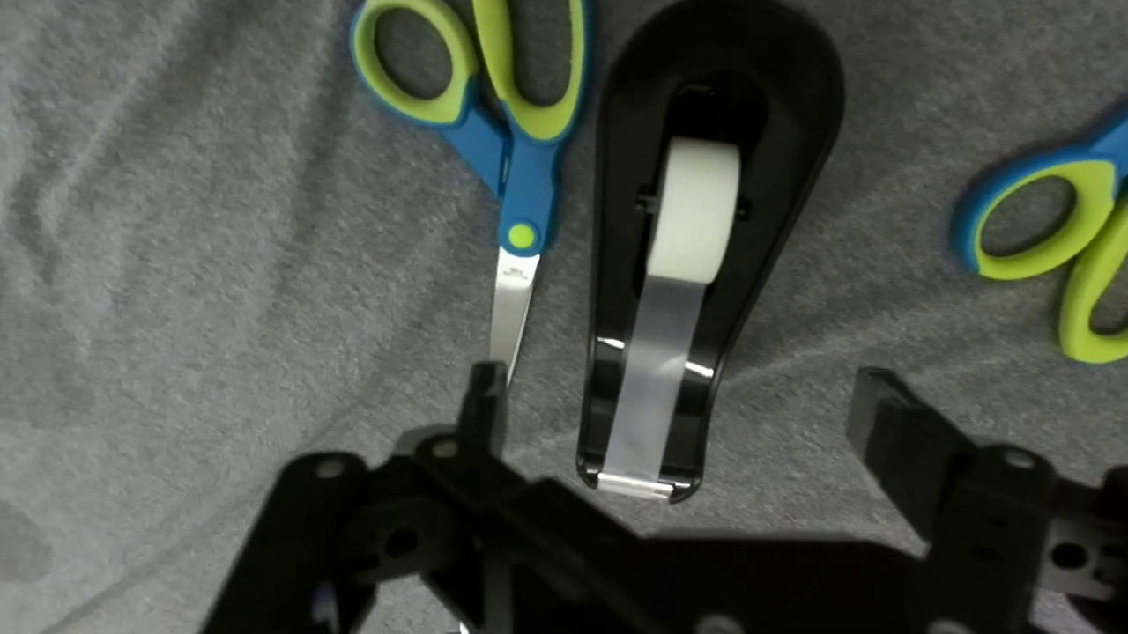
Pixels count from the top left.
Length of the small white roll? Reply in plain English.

Approximately 4.0 cm.

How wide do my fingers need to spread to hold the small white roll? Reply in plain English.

2.1 cm or so.

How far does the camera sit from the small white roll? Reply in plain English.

Approximately 18.1 cm.

